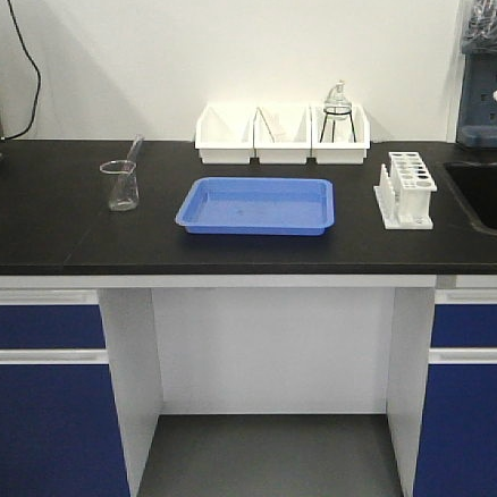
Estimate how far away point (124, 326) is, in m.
1.266
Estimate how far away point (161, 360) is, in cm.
159.7
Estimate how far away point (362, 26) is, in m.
1.589
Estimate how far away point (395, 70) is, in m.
1.641
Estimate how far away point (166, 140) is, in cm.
171.5
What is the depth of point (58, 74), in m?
1.665
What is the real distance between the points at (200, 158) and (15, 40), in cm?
65.0
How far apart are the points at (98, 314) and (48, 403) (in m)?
0.282
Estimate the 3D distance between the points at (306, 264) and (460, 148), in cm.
79.8
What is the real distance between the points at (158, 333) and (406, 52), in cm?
106.9
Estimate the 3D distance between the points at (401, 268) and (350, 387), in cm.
71.1
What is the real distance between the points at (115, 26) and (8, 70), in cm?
34.9
